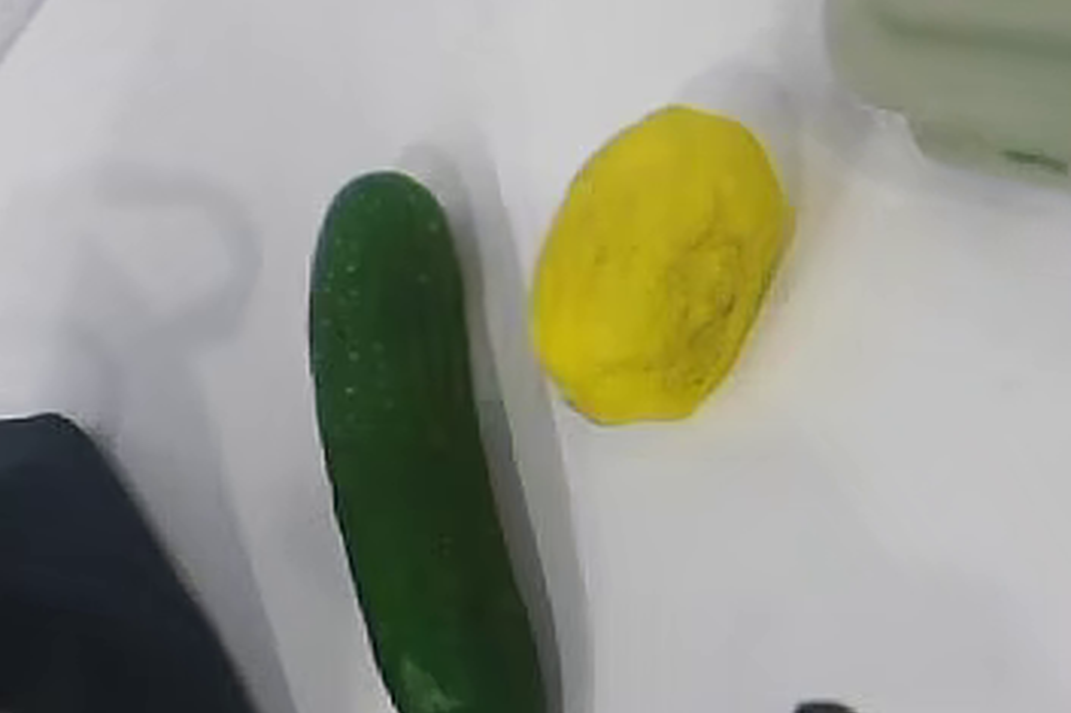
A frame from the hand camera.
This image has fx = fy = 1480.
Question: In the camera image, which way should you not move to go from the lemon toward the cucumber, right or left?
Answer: Right.

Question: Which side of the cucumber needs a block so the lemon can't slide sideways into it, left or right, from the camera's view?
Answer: Right.

